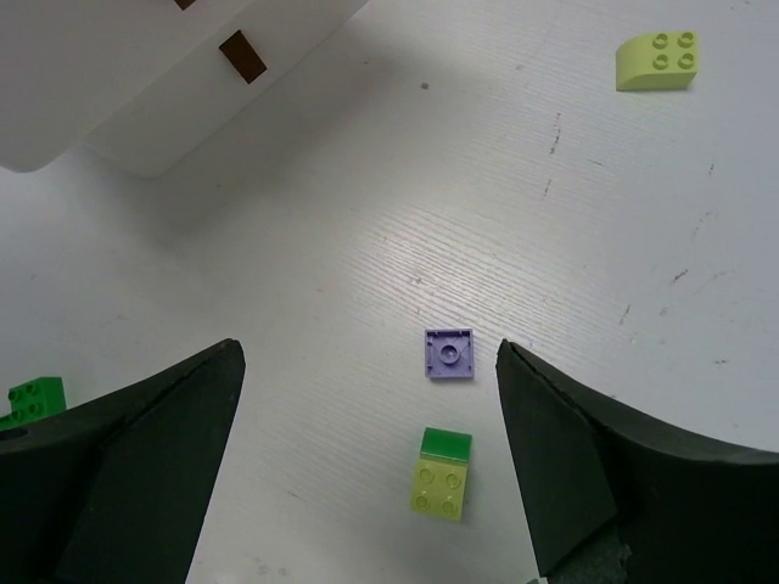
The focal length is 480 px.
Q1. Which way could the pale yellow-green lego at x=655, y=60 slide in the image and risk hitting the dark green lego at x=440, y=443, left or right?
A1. Left.

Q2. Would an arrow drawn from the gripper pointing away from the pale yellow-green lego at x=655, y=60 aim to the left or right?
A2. Left.

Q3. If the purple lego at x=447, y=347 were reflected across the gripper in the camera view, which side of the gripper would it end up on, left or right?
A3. Left.

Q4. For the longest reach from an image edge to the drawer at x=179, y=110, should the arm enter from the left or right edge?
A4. Right.

